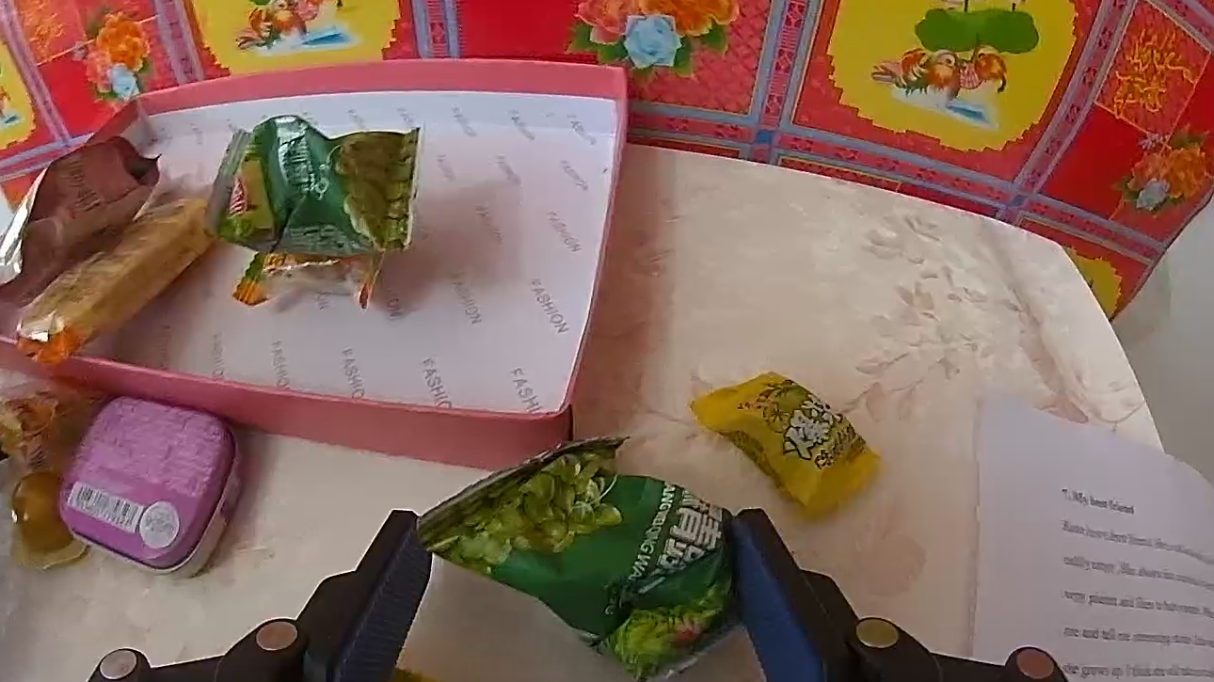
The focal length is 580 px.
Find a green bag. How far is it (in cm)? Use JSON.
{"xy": [624, 555], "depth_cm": 10.2}
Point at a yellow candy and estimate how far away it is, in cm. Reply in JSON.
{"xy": [817, 458], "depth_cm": 13.4}
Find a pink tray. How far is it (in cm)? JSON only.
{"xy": [456, 436], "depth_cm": 13.3}
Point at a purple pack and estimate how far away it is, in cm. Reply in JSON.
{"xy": [153, 483], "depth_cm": 11.9}
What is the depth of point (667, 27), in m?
0.205
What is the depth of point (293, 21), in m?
0.209
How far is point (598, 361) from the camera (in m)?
0.170
